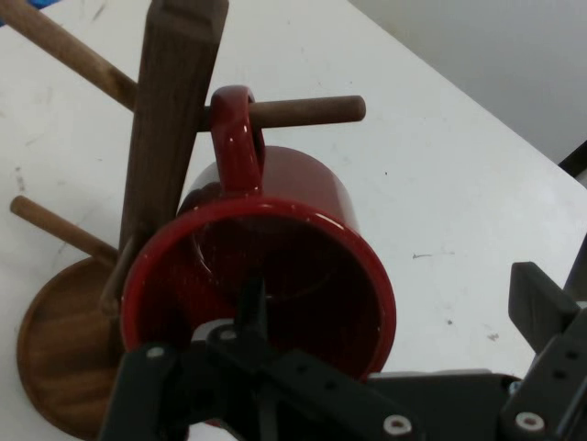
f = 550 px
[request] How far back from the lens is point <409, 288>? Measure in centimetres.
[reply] 54.9 cm
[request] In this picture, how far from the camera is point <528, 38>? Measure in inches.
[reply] 36.5 in
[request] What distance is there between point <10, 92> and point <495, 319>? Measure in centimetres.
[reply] 51.4 cm
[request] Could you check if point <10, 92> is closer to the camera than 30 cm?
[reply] Nope
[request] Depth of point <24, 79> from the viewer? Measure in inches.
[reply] 20.7 in
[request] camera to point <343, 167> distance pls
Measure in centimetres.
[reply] 60.1 cm
